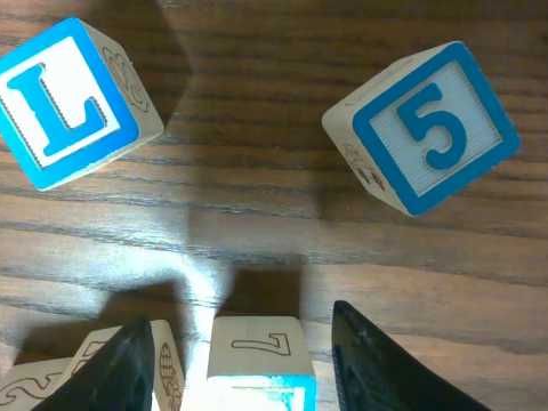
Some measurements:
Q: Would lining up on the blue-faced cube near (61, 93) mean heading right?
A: Nope
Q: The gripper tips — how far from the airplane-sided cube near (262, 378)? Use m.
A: 0.015m
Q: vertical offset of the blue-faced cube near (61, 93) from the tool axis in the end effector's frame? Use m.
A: Up by 0.059m
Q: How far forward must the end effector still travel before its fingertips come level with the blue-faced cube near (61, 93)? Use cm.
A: 1.4cm
